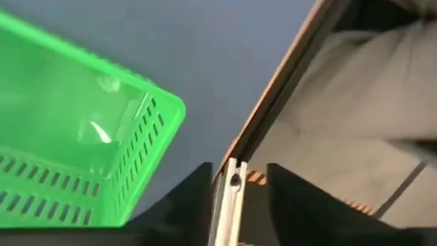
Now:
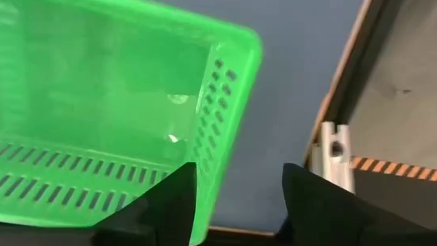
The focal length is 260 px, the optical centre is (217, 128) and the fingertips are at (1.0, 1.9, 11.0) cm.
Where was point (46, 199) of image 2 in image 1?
out of view
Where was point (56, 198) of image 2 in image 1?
out of view
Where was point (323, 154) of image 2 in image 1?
[225, 183]
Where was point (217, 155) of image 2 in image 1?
[138, 177]
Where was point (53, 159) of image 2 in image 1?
out of view
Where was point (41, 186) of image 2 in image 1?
out of view
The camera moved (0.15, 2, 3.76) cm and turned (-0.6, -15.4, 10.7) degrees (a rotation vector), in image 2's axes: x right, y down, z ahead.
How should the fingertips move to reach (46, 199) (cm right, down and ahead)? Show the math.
Same point in image 1: out of view, so can't triangulate
Estimated depth ~ 14.1 cm
Right of the camera = (x - centre x) * depth / focal length = (46 - 217) * 14.1 / 260 = -9.3 cm
Down from the camera = (y - centre y) * depth / focal length = (199 - 128) * 14.1 / 260 = 3.9 cm
Offset = (right, down, depth) - fingertips = (-9.3, 3.9, 14.1) - (1.0, 1.9, 11.0) = (-10.3, 2.0, 3.1) cm
Between the fingers? no
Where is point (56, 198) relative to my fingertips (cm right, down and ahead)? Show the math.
Same point in image 1: out of view, so can't triangulate
Estimated depth ~ 14.4 cm
Right of the camera = (x - centre x) * depth / focal length = (56 - 217) * 14.4 / 260 = -8.9 cm
Down from the camera = (y - centre y) * depth / focal length = (198 - 128) * 14.4 / 260 = 3.9 cm
Offset = (right, down, depth) - fingertips = (-8.9, 3.9, 14.4) - (1.0, 1.9, 11.0) = (-9.9, 2.0, 3.4) cm
Between the fingers? no
